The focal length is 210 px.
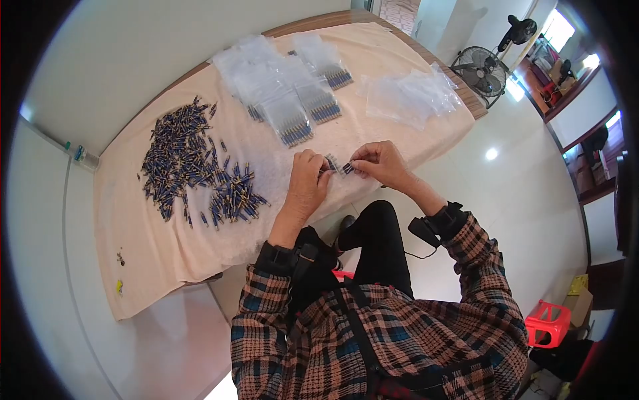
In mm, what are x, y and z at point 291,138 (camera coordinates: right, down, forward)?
(-60, -138, 414)

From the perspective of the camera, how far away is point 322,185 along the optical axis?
36.7 centimetres

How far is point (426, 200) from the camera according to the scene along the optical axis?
308 mm

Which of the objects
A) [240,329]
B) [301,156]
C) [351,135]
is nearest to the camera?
[240,329]

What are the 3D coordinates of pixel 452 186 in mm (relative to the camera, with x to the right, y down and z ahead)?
(909, -120, 1186)

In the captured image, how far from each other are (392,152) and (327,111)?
0.193 metres

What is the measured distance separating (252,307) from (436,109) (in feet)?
1.907

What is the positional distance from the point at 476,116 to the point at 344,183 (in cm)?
46.4

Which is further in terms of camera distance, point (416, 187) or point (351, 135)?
point (351, 135)

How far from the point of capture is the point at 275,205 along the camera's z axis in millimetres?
389

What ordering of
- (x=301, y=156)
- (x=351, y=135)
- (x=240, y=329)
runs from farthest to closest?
1. (x=351, y=135)
2. (x=301, y=156)
3. (x=240, y=329)

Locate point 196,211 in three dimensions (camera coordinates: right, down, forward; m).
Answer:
(-0.269, 0.017, 0.390)

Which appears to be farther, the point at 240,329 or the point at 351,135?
the point at 351,135

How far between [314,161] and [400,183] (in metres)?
0.150

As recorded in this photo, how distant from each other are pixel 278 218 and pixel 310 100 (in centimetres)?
28.1

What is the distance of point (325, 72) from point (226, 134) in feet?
0.947

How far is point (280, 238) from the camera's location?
0.332 m

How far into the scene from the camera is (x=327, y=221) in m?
1.135

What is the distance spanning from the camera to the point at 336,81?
44.4 centimetres

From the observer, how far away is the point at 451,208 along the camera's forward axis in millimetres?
300

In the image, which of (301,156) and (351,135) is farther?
(351,135)

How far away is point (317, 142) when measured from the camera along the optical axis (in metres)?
0.416

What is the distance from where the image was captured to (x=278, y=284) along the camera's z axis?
318 millimetres
